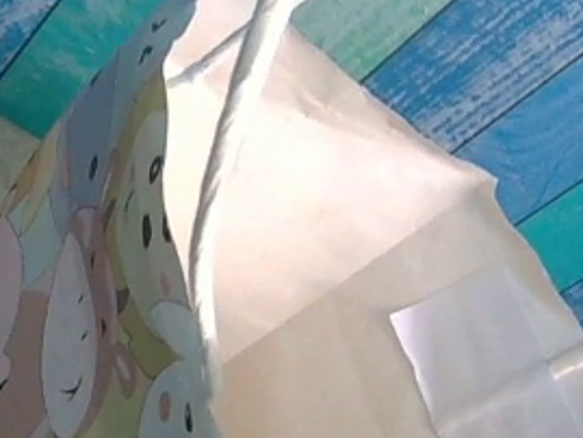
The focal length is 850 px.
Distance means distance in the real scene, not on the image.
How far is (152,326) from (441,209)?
0.480 ft

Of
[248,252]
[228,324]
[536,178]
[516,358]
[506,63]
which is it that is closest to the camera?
[516,358]

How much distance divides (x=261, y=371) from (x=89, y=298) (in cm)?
15.0

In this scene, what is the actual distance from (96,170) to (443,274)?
12.9cm

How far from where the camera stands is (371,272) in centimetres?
29.4

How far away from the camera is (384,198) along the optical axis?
0.28 metres

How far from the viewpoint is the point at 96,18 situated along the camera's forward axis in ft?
1.74

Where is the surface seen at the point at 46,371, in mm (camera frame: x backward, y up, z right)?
(-189, -35, -57)

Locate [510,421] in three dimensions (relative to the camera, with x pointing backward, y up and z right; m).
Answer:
(-0.254, -0.059, 0.063)

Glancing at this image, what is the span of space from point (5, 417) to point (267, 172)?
0.12 metres

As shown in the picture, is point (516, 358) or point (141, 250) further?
point (516, 358)

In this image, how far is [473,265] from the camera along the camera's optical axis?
269 mm

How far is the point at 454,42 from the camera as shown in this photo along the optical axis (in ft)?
1.89

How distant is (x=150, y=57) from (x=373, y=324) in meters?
0.14

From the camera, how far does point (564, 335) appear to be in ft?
0.82

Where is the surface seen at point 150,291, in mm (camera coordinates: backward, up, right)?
(-150, -13, -25)

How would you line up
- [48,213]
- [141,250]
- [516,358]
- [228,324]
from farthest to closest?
[228,324] > [516,358] > [48,213] > [141,250]

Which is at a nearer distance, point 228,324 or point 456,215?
point 456,215

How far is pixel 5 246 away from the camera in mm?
228

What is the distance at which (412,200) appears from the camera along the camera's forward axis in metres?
0.27

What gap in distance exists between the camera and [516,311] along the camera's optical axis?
260 millimetres

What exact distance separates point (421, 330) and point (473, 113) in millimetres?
363
